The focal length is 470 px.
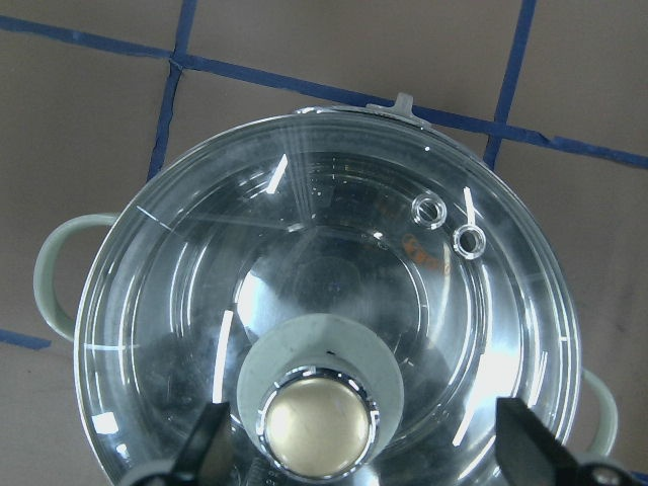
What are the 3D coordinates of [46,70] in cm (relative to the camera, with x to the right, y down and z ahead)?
(-21.0, -13.0, 35.2)

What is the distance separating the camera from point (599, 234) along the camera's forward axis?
13.82 inches

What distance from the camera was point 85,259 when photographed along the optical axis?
14.37 inches

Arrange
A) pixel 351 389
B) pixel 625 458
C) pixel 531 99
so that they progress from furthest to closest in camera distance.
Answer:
pixel 625 458
pixel 531 99
pixel 351 389

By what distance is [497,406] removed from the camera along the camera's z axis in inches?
5.69

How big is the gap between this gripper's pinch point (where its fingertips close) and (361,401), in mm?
7

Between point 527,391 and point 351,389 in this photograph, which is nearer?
point 351,389

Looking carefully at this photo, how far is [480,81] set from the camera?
0.345m

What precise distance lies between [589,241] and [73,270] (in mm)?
395

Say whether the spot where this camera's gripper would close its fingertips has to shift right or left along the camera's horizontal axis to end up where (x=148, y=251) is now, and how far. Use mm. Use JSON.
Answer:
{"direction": "left", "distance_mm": 98}

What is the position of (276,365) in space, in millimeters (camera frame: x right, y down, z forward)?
(-19, 48, 186)

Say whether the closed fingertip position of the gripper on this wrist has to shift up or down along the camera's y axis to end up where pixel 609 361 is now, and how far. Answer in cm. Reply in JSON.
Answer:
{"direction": "down", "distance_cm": 3.4}

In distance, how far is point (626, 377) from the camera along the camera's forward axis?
14.22 inches

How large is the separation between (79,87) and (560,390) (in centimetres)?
37.3

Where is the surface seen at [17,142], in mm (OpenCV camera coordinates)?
(-235, -77, 358)

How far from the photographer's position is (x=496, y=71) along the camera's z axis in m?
0.344

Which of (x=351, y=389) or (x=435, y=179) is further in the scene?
(x=435, y=179)

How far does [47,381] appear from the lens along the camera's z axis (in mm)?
375

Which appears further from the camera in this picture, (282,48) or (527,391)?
(282,48)

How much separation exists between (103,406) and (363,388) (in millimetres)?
135

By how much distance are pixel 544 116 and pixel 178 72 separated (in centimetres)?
27.2

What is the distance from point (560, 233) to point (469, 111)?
0.372ft

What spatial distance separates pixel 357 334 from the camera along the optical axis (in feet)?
0.624

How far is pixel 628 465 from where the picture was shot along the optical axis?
14.52 inches

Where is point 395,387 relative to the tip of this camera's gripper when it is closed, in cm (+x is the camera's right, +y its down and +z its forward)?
(1.7, 0.1, 3.3)

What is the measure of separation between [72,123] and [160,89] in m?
0.072

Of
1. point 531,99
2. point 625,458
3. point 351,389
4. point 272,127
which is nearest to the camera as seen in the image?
point 351,389
